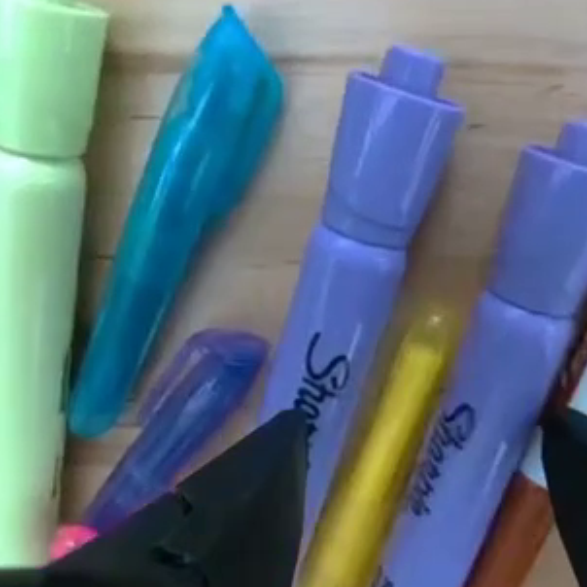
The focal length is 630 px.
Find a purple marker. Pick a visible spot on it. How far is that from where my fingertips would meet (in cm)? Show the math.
Where the fingertips would meet: at (431, 435), depth ≈ 10.9 cm
Purple marker: at (397, 127), depth ≈ 9.4 cm
Ahead = object depth - fingertip depth = 9.4 - 10.9 = -1.5 cm
Right of the fingertips ≈ -0.7 cm
Down from the fingertips ≈ -4.8 cm
Distance = √(ahead² + right² + down²) = √((-1.5)² + (-0.7)² + (-4.8)²) = 5.1 cm
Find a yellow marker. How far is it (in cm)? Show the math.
Pixel: (343, 560)
Edges: (348, 470), (402, 490)
Size in pixels = √((402 - 348)² + (490 - 470)²) = 58 px
Actual size ≈ 1.1 cm
Distance from the camera = focal length · actual size / size in pixels = 630 · 1.1 / 58 = 11.9 cm
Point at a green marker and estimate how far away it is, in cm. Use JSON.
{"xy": [39, 30], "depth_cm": 9.5}
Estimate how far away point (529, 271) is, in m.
0.098
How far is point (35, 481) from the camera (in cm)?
13.2
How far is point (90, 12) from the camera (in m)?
0.098
